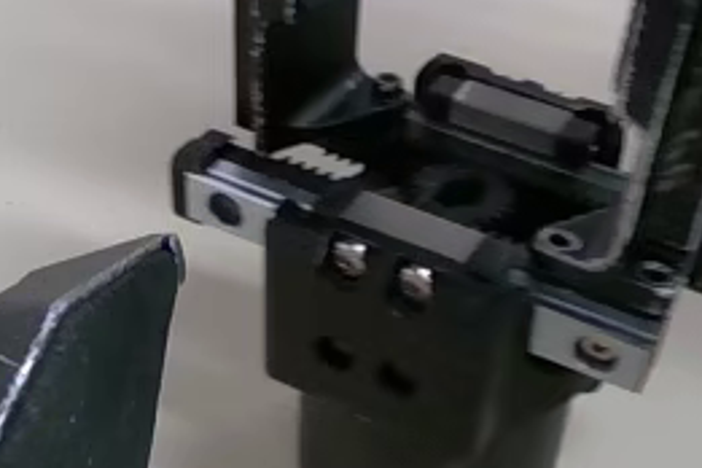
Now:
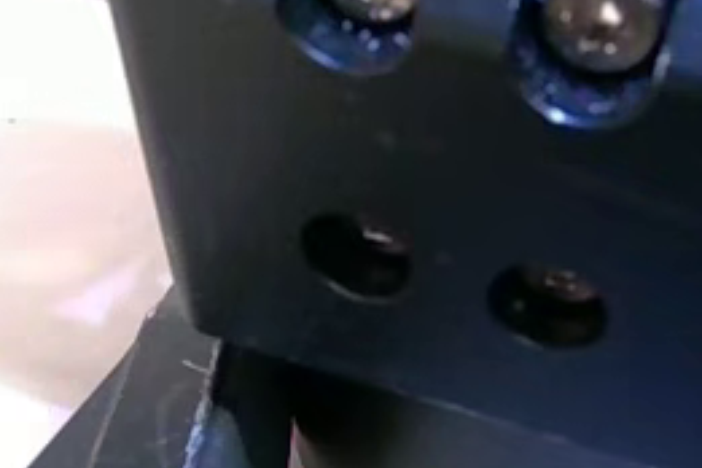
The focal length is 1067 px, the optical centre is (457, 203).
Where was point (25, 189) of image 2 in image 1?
hidden
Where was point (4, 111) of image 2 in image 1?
hidden
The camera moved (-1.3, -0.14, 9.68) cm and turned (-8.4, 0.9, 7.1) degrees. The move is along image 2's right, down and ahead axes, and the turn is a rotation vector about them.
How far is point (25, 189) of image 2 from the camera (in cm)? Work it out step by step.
Match in image 1: hidden, so can't triangulate
Estimated depth ~ 12.5 cm
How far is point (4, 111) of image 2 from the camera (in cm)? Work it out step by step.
Match in image 1: hidden, so can't triangulate
Estimated depth ~ 13.4 cm
